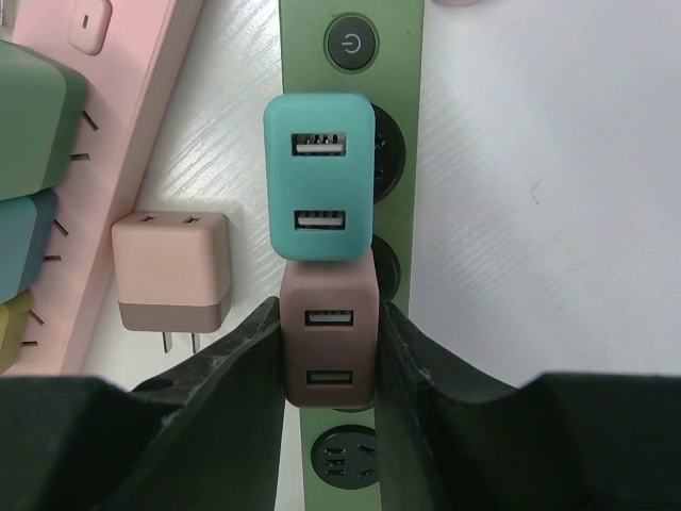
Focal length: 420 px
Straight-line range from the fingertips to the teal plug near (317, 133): 2.8 inches.
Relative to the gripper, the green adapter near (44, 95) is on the left.
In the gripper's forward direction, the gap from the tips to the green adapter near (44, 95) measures 1.0 inches.
